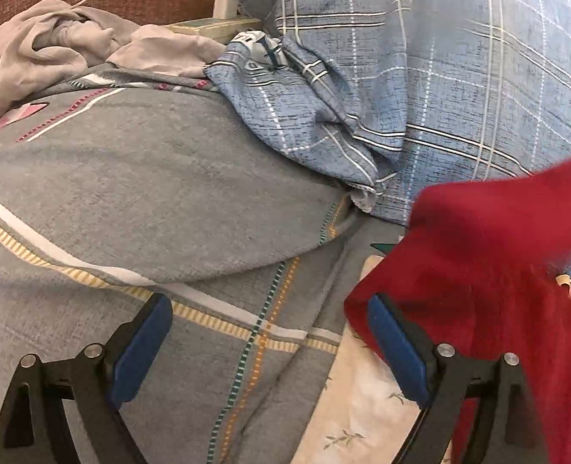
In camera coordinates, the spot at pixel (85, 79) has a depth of 13 centimetres.
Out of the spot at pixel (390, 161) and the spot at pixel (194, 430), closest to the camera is the spot at pixel (194, 430).
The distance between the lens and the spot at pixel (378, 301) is 10 centimetres.
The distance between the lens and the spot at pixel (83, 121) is 12 centimetres.
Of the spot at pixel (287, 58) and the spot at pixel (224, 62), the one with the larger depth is the spot at pixel (287, 58).
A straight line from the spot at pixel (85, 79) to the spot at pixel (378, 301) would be 24 centimetres long.
